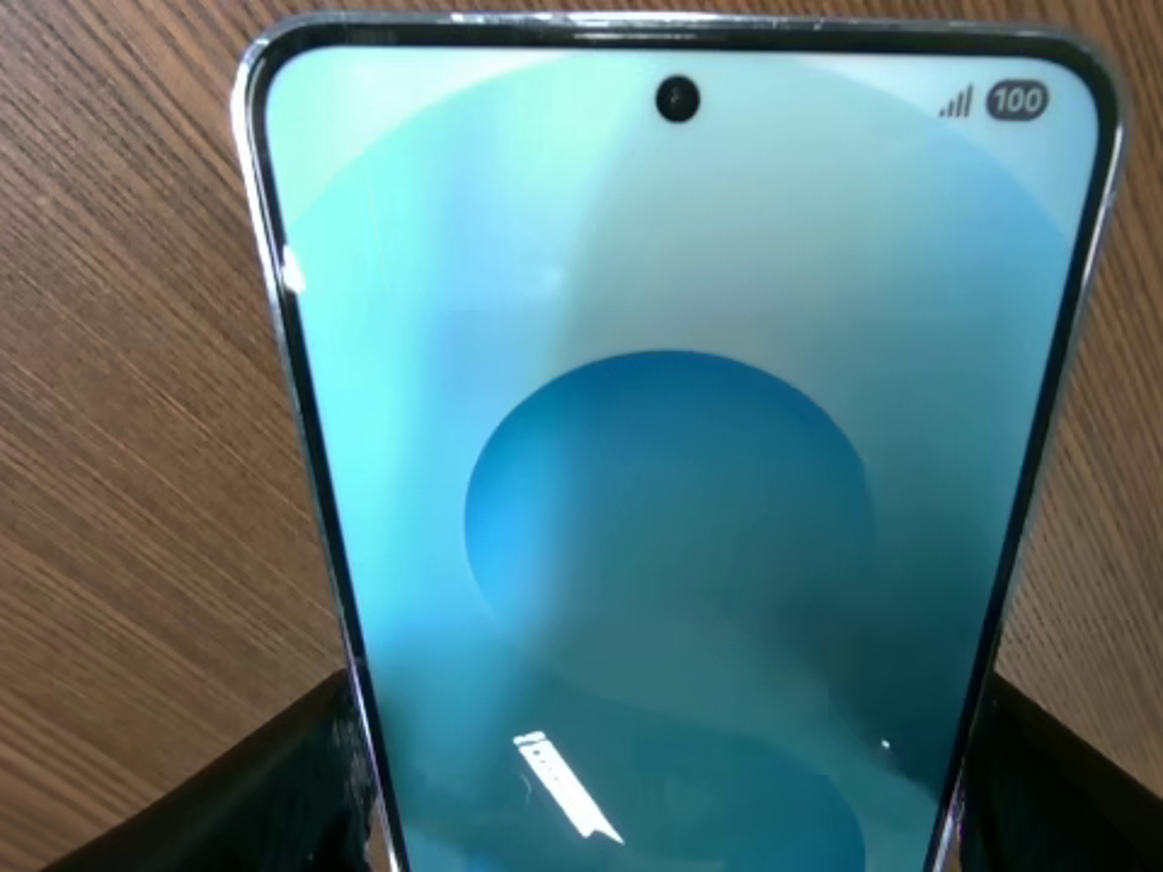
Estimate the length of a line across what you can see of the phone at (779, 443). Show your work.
True span ≈ 7.0 cm
Edges: (304, 443), (1043, 443)
Apparent span = 1043 - 304 = 739 px
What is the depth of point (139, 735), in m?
0.182
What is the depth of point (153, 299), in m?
0.132
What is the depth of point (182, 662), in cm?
17.2
